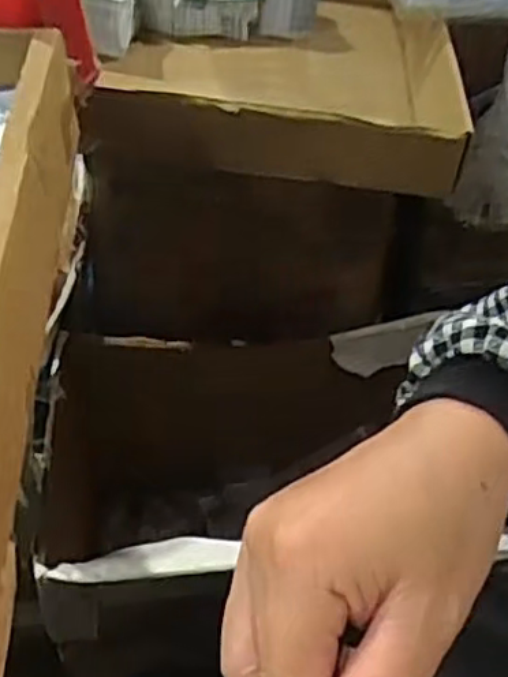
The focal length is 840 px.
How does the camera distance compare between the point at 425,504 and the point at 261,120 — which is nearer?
the point at 425,504

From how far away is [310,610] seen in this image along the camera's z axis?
21.8 centimetres

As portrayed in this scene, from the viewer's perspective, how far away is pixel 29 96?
36.3 cm

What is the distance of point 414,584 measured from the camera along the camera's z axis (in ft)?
0.727

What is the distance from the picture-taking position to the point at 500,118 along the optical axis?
85.3 cm

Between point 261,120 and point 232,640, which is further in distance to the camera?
point 261,120

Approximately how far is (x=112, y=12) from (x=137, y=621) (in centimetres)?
55.1

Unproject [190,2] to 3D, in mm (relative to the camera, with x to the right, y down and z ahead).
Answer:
(-59, -317, 828)

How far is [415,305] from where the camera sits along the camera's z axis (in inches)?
35.20

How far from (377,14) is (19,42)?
60.7 cm

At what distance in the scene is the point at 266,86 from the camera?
81.9 centimetres

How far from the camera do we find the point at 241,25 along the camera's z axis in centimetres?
85.1

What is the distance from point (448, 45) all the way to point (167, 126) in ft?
0.945

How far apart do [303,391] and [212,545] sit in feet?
0.925

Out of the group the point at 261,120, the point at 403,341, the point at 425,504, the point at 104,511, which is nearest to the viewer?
the point at 425,504

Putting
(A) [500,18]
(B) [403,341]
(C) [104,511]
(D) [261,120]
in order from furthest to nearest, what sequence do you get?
(C) [104,511] → (B) [403,341] → (A) [500,18] → (D) [261,120]

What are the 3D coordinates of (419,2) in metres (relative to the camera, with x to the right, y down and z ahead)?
(0.151, -0.302, 0.776)

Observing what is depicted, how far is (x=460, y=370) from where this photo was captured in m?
0.284

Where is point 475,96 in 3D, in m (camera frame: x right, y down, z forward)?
(0.260, -0.281, 0.990)

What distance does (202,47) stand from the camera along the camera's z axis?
84.0cm

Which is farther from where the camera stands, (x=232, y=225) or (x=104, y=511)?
(x=104, y=511)

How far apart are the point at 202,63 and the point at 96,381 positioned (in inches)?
13.32
